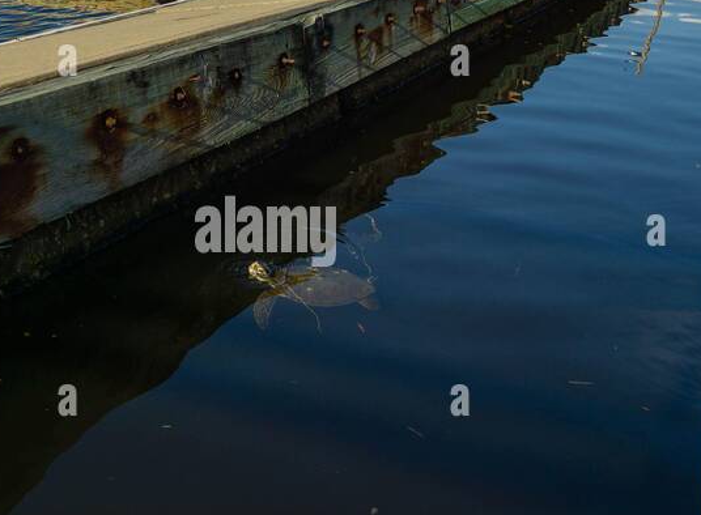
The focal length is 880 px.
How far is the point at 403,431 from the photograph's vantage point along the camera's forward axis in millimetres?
3705

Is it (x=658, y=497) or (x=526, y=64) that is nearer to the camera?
(x=658, y=497)

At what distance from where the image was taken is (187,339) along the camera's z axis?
4.34 m

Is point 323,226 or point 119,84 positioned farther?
point 323,226

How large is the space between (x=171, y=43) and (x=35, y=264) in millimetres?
1696

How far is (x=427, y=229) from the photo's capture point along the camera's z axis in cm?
578

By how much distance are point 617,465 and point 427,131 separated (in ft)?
15.6

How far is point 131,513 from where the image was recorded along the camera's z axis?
123 inches

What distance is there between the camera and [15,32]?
10.6 metres

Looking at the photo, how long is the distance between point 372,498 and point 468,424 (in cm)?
68

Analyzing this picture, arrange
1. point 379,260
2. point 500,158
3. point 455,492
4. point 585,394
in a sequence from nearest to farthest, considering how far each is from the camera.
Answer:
point 455,492 < point 585,394 < point 379,260 < point 500,158

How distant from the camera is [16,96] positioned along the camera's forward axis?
4.13 metres

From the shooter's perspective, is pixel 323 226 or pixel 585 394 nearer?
pixel 585 394

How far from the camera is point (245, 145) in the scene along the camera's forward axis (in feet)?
20.9

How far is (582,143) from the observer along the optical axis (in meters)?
7.76

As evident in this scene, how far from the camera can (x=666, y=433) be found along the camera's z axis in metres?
3.86

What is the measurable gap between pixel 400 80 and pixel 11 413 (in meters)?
6.16

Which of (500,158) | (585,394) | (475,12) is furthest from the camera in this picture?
(475,12)

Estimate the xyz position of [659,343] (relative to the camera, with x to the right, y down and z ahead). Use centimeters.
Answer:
(153, 44, 458)

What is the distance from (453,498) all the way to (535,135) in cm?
518

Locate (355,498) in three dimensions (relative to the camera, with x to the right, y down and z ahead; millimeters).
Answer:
(12, 907, 3293)

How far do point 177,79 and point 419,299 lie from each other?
1938 mm

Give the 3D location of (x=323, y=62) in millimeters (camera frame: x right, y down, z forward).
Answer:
(-227, -1518, 6978)
